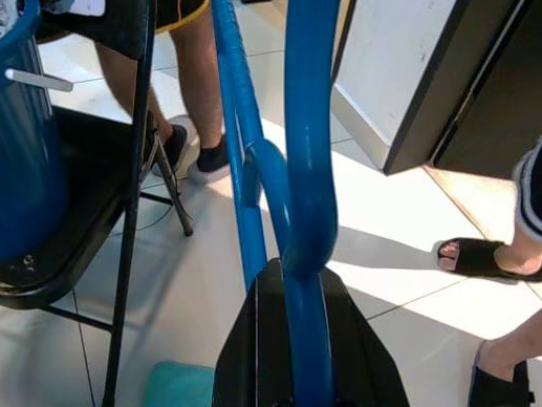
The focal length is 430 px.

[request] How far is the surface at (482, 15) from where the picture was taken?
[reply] Estimated at 1.004 m.
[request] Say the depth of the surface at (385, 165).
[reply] Approximately 1.336 m.
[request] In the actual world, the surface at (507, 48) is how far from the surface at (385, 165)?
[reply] 0.441 m
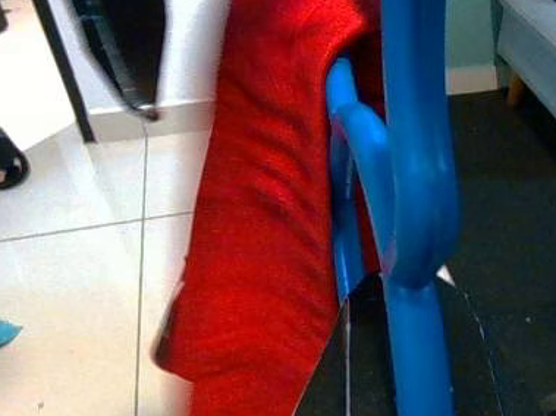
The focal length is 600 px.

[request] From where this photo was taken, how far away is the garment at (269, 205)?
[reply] Maybe 0.135 m.
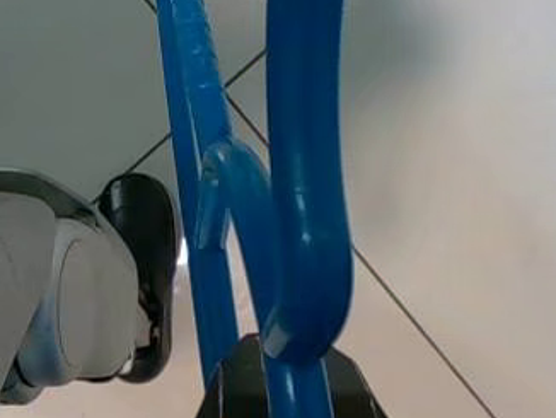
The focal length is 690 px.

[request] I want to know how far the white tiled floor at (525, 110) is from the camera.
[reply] Roughly 0.622 m from the viewpoint.
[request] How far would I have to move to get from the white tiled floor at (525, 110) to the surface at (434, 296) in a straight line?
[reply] Estimated: 0.183 m.
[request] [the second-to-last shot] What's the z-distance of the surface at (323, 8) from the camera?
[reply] The surface at (323, 8) sits about 0.133 m away.
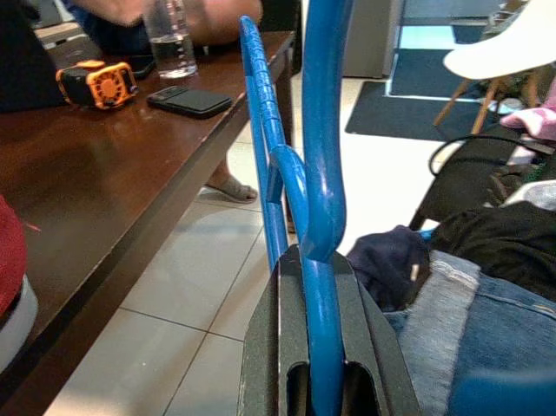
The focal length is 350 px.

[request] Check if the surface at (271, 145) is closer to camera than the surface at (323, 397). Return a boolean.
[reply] False
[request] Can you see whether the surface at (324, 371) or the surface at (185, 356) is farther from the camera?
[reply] I'd go with the surface at (185, 356).
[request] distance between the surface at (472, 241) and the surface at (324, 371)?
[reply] roughly 0.283 m
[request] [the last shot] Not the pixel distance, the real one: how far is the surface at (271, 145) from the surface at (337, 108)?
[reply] That's roughly 0.065 m.
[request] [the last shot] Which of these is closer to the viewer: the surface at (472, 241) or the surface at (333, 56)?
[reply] Should be the surface at (333, 56).
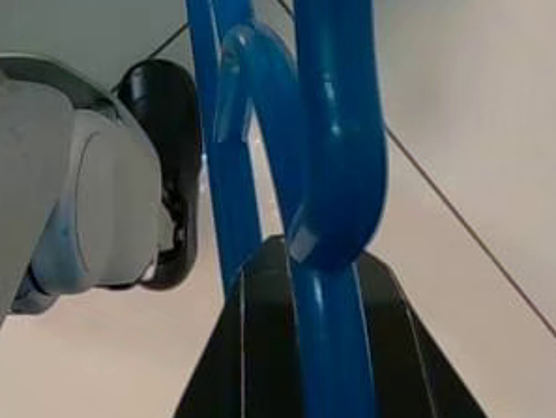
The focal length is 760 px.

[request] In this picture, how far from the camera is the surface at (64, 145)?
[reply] Somewhere near 0.257 m.
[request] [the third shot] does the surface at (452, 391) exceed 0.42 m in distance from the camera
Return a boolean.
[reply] True
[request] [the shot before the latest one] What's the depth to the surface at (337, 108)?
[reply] Depth: 0.068 m.
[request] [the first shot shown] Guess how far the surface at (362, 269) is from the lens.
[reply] 1.102 m from the camera.
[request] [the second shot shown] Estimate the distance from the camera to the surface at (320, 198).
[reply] 0.121 m or so.
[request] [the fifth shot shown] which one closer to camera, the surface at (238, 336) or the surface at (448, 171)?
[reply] The surface at (238, 336).
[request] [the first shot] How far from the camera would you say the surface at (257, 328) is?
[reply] Depth: 0.075 m.
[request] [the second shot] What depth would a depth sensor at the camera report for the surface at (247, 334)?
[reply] Depth: 0.133 m.
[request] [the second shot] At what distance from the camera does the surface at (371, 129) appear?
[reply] 0.087 m from the camera.
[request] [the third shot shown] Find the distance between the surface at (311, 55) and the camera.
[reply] It's roughly 0.062 m from the lens.
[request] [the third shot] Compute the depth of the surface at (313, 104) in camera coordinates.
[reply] I'd say 0.062 m.
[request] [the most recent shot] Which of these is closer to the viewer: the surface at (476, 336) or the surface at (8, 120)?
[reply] Pretty sure it's the surface at (8, 120).
